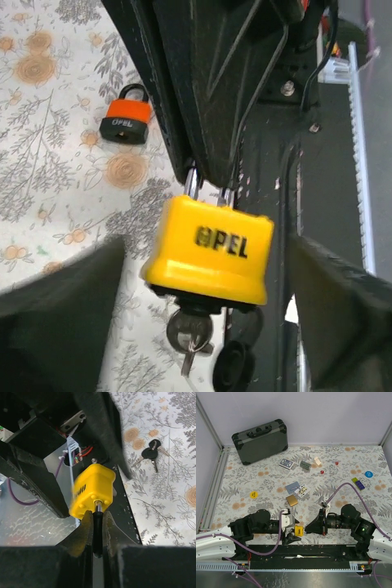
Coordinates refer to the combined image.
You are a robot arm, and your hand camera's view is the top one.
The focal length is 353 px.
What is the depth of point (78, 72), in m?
0.396
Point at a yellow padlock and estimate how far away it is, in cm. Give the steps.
Position in the image: (213, 249)
Opposite edges: (156, 237), (266, 267)
Size in the image = sqrt((266 - 156)^2 + (267 - 237)^2) = 114 px
Real size: about 4.3 cm
Distance = focal length * real size / size in the image = 353 * 4.3 / 114 = 13.3 cm
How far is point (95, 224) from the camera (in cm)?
32.8
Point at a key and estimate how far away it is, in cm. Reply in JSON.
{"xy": [190, 328], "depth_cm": 13.3}
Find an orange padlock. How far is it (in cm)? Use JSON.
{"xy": [125, 120], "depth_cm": 34.4}
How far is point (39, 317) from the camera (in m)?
0.075
